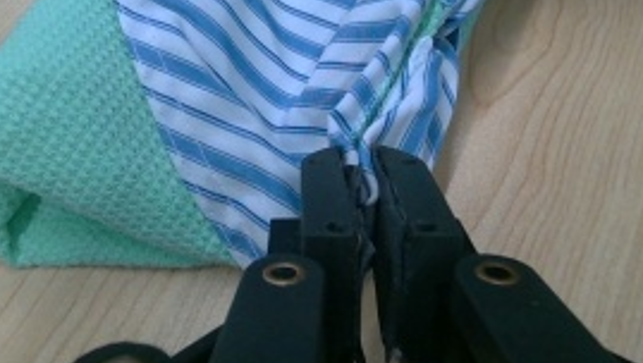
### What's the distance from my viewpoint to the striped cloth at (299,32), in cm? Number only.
13.3

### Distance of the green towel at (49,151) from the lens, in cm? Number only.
11.4

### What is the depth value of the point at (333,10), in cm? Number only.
13.8

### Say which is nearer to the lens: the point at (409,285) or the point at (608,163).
point at (409,285)

